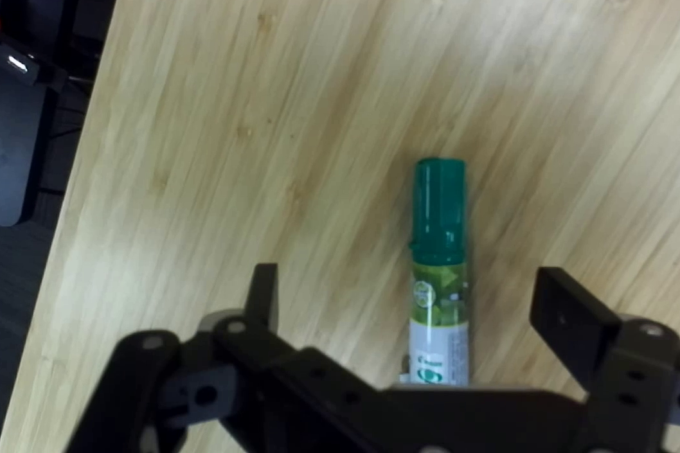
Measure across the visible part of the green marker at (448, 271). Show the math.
Actual size ≈ 1.8 cm
Edge pixels: (413, 271), (468, 272)
Apparent size = √((468 - 413)² + (272 - 271)²) = 55 px
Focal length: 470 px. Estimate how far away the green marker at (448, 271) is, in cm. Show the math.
Depth = focal length × actual size / apparent size = 470 × 1.8 / 55 = 15.4 cm
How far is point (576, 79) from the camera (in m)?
0.153
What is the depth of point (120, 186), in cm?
19.5
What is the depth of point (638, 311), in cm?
16.5
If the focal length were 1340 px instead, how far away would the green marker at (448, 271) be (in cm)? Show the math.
Depth = focal length × actual size / apparent size = 1340 × 1.8 / 55 = 43.9 cm
